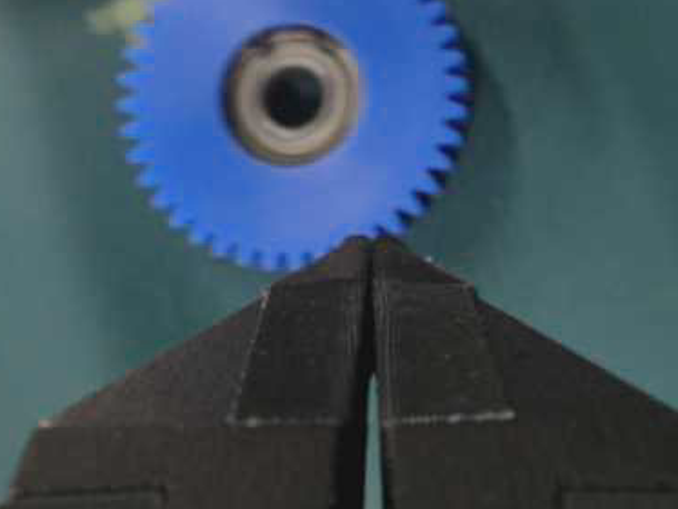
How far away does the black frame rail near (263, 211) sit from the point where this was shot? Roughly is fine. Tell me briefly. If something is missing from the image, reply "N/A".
N/A

